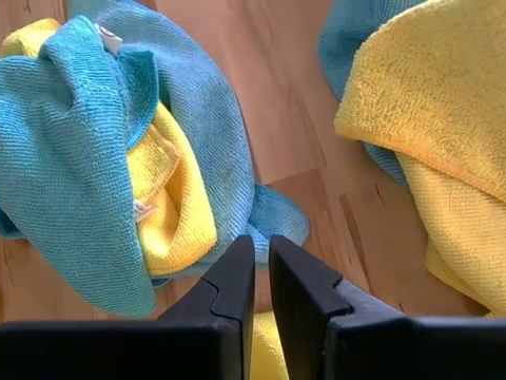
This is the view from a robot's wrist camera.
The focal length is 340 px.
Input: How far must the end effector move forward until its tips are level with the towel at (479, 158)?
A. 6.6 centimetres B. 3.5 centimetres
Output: A
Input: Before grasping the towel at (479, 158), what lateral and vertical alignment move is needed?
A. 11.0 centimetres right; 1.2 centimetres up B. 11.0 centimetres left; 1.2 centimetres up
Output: A
